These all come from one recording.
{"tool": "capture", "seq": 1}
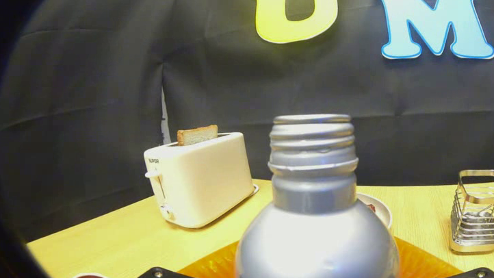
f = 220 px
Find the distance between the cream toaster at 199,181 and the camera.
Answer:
around 38.5 cm
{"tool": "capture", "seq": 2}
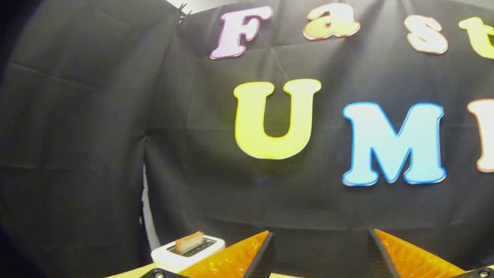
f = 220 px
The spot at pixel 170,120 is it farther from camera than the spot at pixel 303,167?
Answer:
yes
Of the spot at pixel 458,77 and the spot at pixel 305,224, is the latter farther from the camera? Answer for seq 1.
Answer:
no
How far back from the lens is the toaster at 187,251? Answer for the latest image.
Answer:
around 49.5 cm
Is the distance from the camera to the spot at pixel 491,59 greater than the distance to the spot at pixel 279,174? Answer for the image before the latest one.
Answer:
yes
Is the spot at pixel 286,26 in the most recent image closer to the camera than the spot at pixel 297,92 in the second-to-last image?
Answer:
no
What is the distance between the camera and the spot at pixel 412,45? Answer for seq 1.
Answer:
around 40.6 cm
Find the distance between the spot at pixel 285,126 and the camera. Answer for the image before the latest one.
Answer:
around 7.8 cm
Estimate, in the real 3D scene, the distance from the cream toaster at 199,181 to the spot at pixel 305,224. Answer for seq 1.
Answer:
around 33.5 cm
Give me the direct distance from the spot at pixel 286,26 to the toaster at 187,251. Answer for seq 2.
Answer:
around 98.6 cm
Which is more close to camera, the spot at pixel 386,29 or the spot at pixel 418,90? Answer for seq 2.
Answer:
the spot at pixel 418,90
